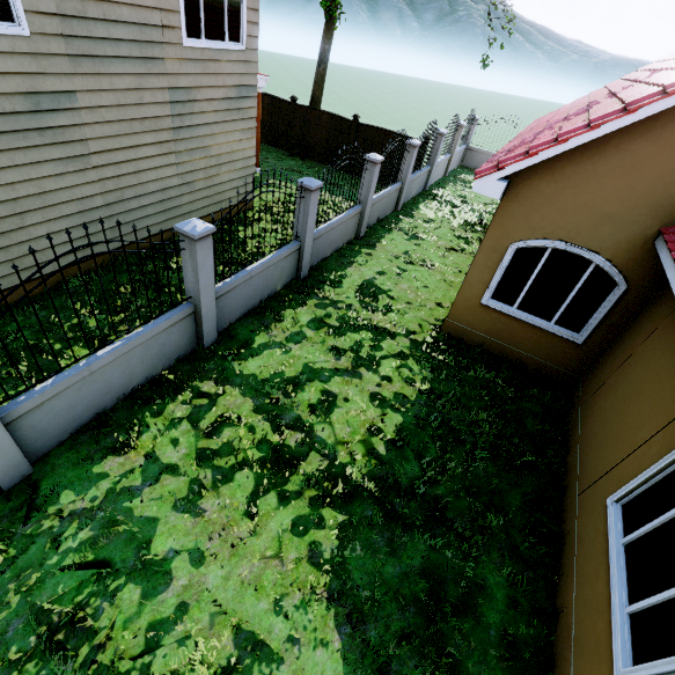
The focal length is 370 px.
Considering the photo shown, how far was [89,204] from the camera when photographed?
24.4 feet

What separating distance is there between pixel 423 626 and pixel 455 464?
7.80ft

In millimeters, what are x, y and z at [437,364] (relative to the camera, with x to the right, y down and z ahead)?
(2014, 549, 7547)

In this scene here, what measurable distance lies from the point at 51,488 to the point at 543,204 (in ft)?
27.8

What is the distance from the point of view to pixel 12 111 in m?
5.79

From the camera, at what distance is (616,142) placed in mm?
5632

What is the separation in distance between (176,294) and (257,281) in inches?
72.4

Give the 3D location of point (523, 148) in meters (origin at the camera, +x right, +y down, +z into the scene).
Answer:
(3.03, -3.06, 6.17)

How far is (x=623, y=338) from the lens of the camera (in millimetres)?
6619

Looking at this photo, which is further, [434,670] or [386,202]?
[386,202]

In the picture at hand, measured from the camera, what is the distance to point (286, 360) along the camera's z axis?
7.07m

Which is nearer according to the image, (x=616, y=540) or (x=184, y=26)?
(x=616, y=540)

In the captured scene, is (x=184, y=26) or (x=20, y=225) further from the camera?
(x=184, y=26)

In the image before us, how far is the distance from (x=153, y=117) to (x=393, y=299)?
6.63 m

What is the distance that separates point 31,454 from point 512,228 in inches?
325

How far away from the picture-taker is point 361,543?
4.75 m

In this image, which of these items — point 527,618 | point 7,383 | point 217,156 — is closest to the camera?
point 527,618

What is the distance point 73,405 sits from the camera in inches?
196

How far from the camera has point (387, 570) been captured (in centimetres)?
456

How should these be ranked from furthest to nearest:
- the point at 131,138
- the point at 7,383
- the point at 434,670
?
the point at 131,138 → the point at 7,383 → the point at 434,670

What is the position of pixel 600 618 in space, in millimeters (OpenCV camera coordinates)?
(2695, 2891, 3796)

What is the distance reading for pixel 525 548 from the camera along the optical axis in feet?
16.7

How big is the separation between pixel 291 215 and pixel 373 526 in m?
9.95
